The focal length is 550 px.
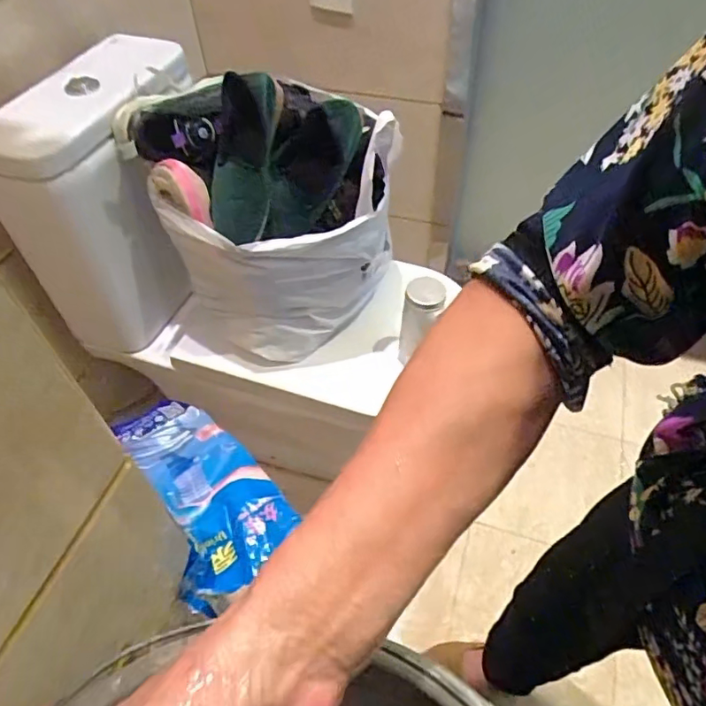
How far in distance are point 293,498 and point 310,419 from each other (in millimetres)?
465

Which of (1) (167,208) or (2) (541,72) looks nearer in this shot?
(1) (167,208)

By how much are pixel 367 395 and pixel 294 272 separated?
0.733 ft

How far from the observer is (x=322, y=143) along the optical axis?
28.28 inches

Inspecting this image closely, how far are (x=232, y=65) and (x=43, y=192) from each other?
0.998 meters

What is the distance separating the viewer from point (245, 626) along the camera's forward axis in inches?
7.78

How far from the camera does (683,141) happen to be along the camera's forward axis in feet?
0.643

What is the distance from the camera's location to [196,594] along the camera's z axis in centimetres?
39.5

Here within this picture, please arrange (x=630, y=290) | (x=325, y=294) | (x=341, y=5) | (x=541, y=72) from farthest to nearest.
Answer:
(x=541, y=72) > (x=341, y=5) > (x=325, y=294) > (x=630, y=290)

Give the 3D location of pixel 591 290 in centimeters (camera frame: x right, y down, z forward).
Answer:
(10.1, -2.6, 23.4)

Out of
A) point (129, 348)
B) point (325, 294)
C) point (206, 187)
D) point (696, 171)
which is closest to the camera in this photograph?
point (696, 171)

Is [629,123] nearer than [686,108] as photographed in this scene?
No

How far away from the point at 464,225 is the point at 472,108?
1.408ft

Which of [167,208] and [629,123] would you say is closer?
[629,123]

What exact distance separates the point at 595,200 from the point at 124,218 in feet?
2.484

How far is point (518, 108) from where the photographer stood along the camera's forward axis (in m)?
1.423

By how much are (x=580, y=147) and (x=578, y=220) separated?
5.559 feet

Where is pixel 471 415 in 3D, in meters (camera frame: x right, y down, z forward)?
(0.051, 0.027, 0.238)

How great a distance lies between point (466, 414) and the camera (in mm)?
237

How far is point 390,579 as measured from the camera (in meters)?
0.215

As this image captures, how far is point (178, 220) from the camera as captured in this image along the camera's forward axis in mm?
759

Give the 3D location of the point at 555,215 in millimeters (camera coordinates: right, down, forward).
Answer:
(94, -64, 255)

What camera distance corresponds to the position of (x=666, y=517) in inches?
13.85
